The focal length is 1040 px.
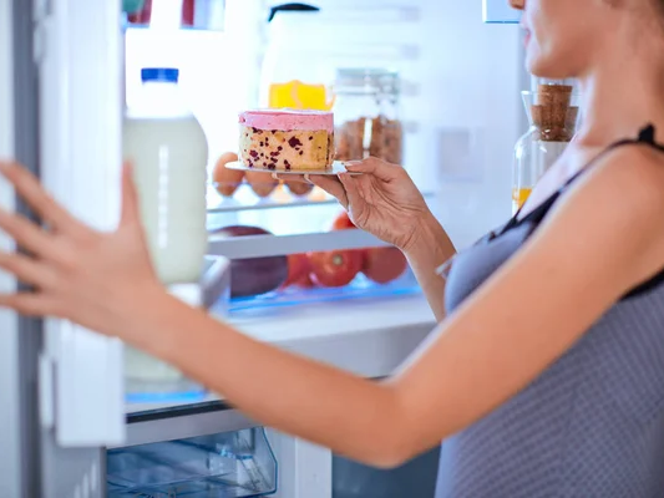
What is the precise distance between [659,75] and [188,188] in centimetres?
48

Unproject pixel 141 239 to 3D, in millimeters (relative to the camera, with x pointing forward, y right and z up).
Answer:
(600, -110, 5)

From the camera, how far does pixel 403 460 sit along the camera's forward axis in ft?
2.29

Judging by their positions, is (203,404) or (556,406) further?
(203,404)

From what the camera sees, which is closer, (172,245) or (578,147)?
(172,245)

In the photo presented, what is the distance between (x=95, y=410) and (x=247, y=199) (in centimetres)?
120

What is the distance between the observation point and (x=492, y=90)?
1.88 m

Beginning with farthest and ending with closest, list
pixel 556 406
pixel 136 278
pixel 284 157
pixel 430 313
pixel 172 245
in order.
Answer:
1. pixel 430 313
2. pixel 284 157
3. pixel 556 406
4. pixel 172 245
5. pixel 136 278

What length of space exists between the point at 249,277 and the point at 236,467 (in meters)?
0.30

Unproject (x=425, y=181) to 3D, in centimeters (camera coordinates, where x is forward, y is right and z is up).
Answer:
(201, 18, 13)

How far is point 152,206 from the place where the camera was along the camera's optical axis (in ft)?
2.32

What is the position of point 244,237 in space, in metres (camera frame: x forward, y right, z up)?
(1.64, -0.14, 0.02)

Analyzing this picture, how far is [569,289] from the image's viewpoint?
0.74m

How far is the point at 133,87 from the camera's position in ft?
5.69

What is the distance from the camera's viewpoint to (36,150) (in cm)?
67

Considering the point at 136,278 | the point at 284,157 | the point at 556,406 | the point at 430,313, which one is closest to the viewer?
the point at 136,278

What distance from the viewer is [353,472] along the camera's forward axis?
1.67 meters

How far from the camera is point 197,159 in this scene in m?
0.72

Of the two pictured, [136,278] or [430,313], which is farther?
[430,313]

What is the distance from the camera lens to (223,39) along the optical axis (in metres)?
1.88

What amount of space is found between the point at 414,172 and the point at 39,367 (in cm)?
142

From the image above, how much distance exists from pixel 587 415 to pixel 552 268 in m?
0.25

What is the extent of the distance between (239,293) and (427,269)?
0.48 meters
